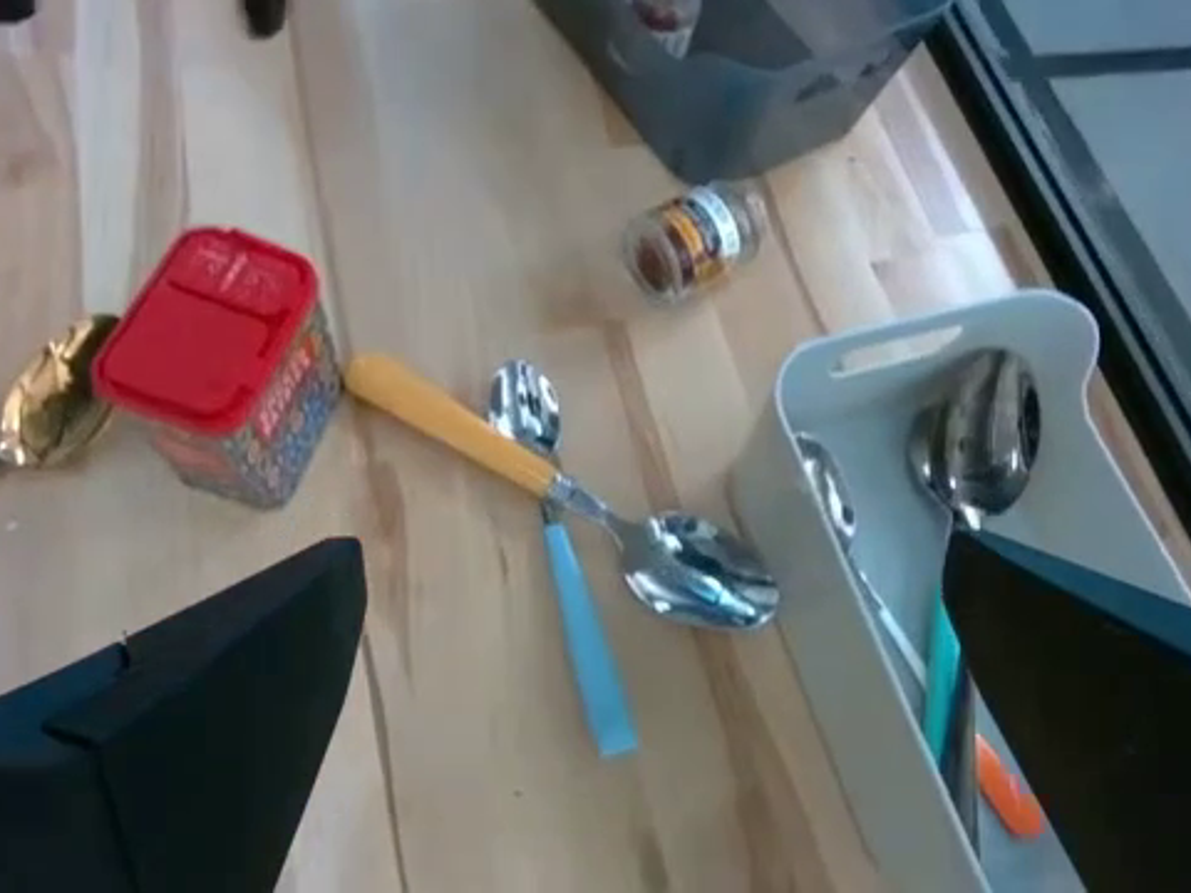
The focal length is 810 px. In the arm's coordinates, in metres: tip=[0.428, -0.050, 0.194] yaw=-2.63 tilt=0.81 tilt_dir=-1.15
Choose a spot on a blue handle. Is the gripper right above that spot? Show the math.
Blue handle: pixel (599, 683)
Where the gripper would land: (573, 734)
Offset right in the picture ≈ 0.008 m
Offset up in the picture ≈ 0.016 m
Picture right, in the arm's axes = (cos(yaw), sin(yaw)) = (cos(-2.63), sin(-2.63)) = (-0.872, -0.490)
Picture up, in the arm's axes = (-sin(yaw), cos(yaw)) = (0.490, -0.872)
Move = offset right × picture right + offset up × picture up = 0.008 × (-0.872, -0.490) + 0.016 × (0.490, -0.872) = (0.001, -0.018) m
Goal = tip + move = (0.428, -0.050) + (0.001, -0.018) = (0.429, -0.068) m
Length of the move = √(0.001² + (-0.018)²) = 0.018 m
Lined up (within 0.02 m)? 0.018 < 0.02, so yes
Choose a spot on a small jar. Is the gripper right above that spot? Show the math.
Small jar: pixel (693, 236)
Where the gripper would land: (573, 734)
Offset right in the picture ≈ 0.043 m
Offset up in the picture ≈ 0.194 m
Picture right, in the arm's axes = (cos(yaw), sin(yaw)) = (cos(-2.63), sin(-2.63)) = (-0.872, -0.490)
Picture up, in the arm's axes = (-sin(yaw), cos(yaw)) = (0.490, -0.872)
Move = offset right × picture right + offset up × picture up = 0.043 × (-0.872, -0.490) + 0.194 × (0.490, -0.872) = (0.058, -0.190) m
Goal = tip + move = (0.428, -0.050) + (0.058, -0.190) = (0.486, -0.240) m
Length of the move = √(0.058² + (-0.190)²) = 0.199 m
Lined up (within 0.02 m)? 0.199 ≥ 0.02, so no
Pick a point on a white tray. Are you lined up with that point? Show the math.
White tray: pixel (1075, 519)
Where the gripper would land: (573, 734)
Offset right in the picture ≈ 0.200 m
Offset up in the picture ≈ 0.082 m
Picture right, in the arm's axes = (cos(yaw), sin(yaw)) = (cos(-2.63), sin(-2.63)) = (-0.872, -0.490)
Picture up, in the arm's axes = (-sin(yaw), cos(yaw)) = (0.490, -0.872)
Move = offset right × picture right + offset up × picture up = 0.200 × (-0.872, -0.490) + 0.082 × (0.490, -0.872) = (-0.134, -0.170) m
Goal = tip + move = (0.428, -0.050) + (-0.134, -0.170) = (0.294, -0.220) m
Length of the move = √((-0.134)² + (-0.170)²) = 0.216 m
Lined up (within 0.02 m)? 0.216 ≥ 0.02, so no
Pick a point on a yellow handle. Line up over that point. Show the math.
Yellow handle: pixel (385, 383)
Where the gripper would land: (573, 734)
Offset right in the picture ≈ -0.078 m
Offset up in the picture ≈ 0.128 m
Picture right, in the arm's axes = (cos(yaw), sin(yaw)) = (cos(-2.63), sin(-2.63)) = (-0.872, -0.490)
Picture up, in the arm's axes = (-sin(yaw), cos(yaw)) = (0.490, -0.872)
Move = offset right × picture right + offset up × picture up = -0.078 × (-0.872, -0.490) + 0.128 × (0.490, -0.872) = (0.131, -0.073) m
Goal = tip + move = (0.428, -0.050) + (0.131, -0.073) = (0.559, -0.123) m
Length of the move = √(0.131² + (-0.073)²) = 0.150 m
Lined up before the move (within 0.02 m)? 0.150 ≥ 0.02, so no
